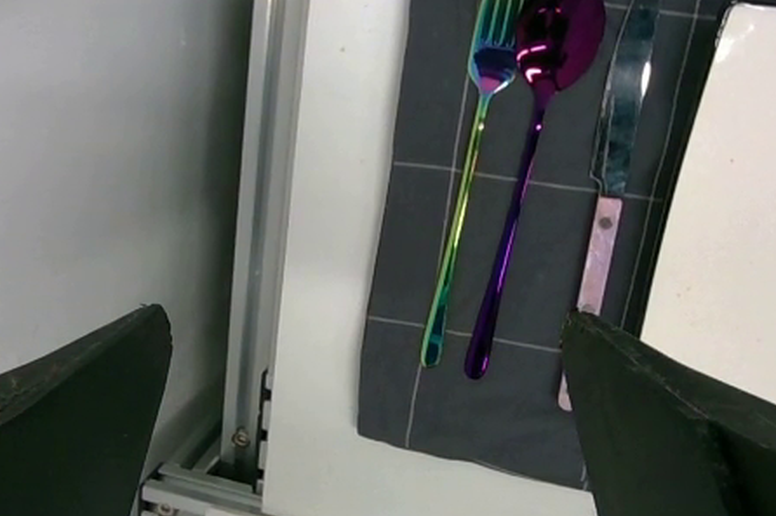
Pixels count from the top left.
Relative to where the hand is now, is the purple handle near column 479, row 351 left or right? Right.
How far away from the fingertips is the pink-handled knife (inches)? Approx. 9.0 inches.
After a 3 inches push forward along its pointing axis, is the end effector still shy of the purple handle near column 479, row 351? Yes.
